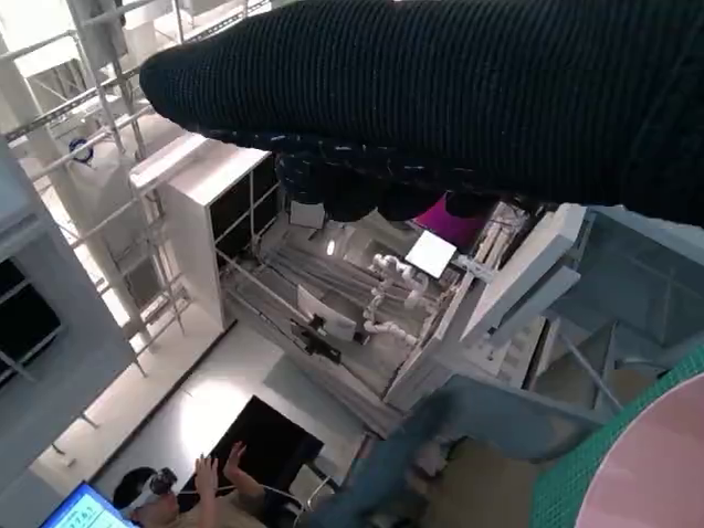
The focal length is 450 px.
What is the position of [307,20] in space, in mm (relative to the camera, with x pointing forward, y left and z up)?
(70, 7, 39)

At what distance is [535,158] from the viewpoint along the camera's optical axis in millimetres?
64

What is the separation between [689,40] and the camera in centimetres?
5.2

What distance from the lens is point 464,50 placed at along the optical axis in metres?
0.06

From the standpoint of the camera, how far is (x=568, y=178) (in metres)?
0.06

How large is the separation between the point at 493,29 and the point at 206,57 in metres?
0.05

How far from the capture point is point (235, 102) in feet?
0.25

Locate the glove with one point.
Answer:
(439, 99)

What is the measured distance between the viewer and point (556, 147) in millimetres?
62

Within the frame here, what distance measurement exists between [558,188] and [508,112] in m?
0.01

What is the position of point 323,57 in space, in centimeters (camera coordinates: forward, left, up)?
(6.9, 0.4, 3.2)

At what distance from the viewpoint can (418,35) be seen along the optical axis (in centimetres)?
6.5

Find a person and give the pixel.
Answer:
(164,490)

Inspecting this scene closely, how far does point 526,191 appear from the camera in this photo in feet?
0.22

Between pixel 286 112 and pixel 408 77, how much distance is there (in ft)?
0.07

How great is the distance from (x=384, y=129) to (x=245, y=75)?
26mm

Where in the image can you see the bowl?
(666, 478)
